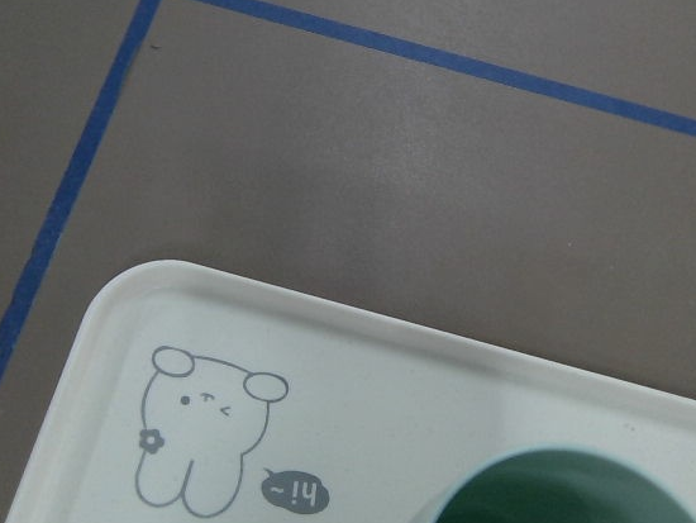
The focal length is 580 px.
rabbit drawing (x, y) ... x=208, y=428
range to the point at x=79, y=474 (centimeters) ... 24
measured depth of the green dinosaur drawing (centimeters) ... green dinosaur drawing not visible
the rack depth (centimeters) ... not in frame
